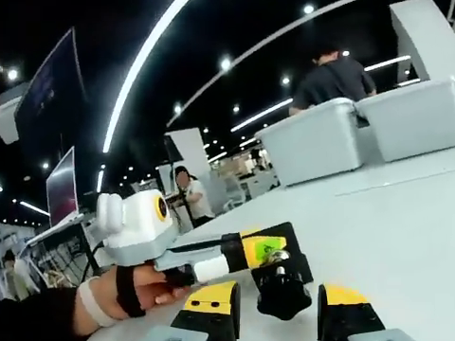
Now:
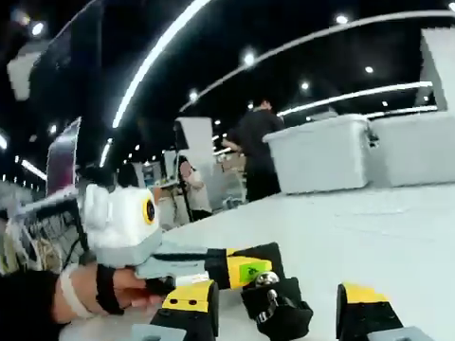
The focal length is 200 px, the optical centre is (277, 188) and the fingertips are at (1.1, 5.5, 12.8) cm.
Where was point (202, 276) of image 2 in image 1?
[219, 259]
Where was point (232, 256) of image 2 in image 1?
[247, 237]
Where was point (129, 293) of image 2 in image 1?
[150, 289]
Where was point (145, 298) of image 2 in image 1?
[166, 293]
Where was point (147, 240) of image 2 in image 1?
[162, 234]
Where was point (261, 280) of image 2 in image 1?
[273, 258]
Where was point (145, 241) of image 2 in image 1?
[161, 235]
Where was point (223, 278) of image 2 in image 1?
[240, 260]
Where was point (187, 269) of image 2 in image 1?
[204, 255]
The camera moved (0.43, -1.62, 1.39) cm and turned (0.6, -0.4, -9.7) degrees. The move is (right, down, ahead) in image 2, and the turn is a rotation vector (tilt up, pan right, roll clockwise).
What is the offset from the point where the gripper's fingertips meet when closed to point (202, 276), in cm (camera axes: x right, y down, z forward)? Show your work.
Same point in image 1: (219, 259)
Lens distortion: too large to triangulate
Depth ~ 15.4 cm
Right of the camera ~ -6.6 cm
Down from the camera ~ 7.7 cm
Offset = (right, down, depth) - fingertips = (-6.6, 7.7, 15.4) - (1.1, 5.5, 12.8) = (-7.7, 2.2, 2.6) cm
Between the fingers? no
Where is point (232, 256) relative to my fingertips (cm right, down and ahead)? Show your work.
Same point in image 1: (247, 237)
Lens distortion: too large to triangulate
Depth ~ 18.9 cm
Right of the camera ~ -4.5 cm
Down from the camera ~ 6.8 cm
Offset = (right, down, depth) - fingertips = (-4.5, 6.8, 18.9) - (1.1, 5.5, 12.8) = (-5.6, 1.3, 6.1) cm
Between the fingers? no
